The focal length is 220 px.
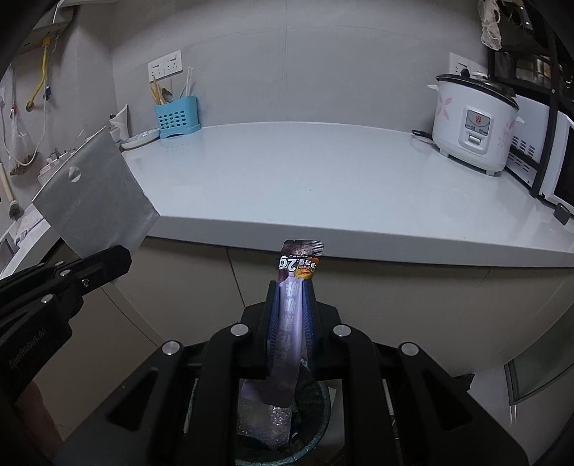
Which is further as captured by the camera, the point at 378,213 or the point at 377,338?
the point at 377,338

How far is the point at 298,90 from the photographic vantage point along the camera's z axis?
1.893 feet

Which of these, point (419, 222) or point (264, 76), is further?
point (264, 76)

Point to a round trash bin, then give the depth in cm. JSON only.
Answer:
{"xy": [319, 423], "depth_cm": 30.1}

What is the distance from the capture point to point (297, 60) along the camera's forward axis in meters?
0.511

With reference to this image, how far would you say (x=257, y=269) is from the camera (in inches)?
11.59

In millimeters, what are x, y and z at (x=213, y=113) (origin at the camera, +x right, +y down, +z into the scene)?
(-272, -421, 654)

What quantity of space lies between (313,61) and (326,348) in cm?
70.6

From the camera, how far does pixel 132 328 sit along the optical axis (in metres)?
0.532

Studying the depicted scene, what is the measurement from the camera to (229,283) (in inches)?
12.98

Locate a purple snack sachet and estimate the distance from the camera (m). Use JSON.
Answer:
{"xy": [292, 315], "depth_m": 0.116}

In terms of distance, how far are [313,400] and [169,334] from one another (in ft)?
1.724

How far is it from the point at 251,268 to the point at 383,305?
0.201 metres

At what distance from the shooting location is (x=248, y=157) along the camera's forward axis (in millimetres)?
377

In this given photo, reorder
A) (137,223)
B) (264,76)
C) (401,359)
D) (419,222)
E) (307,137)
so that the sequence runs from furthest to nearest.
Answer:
(264,76) → (307,137) → (419,222) → (137,223) → (401,359)

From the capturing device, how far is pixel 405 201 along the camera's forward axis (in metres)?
0.250

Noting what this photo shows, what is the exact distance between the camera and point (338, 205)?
24.2cm

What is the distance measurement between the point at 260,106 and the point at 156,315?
0.717 metres

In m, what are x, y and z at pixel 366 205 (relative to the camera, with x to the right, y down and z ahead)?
(0.085, -0.033, 0.243)
